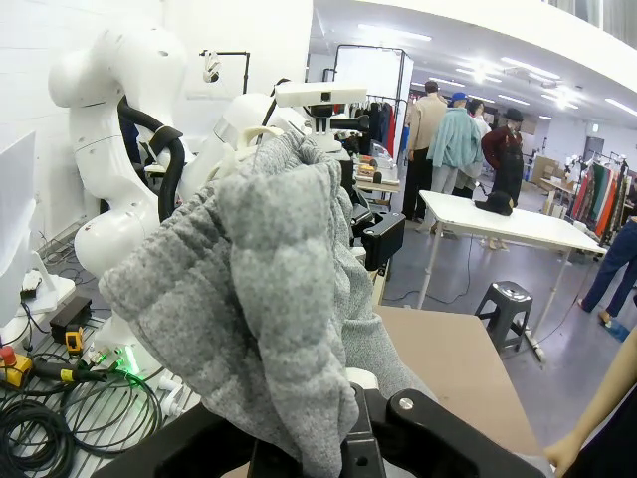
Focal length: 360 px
Q: What's the distance to the spot at pixel (210, 83) from the camera position, in cm? Roughly is fine. Don't use digits.
A: two hundred forty-three centimetres
Q: How far is the spot at pixel (552, 126) from where the picture was taken, in cm? Roughly is fine. Don't use digits.
A: five hundred forty centimetres
Q: Please determine whether the spot at pixel (447, 192) is closer to the camera than the spot at pixel (176, 302). Yes or no?
A: no
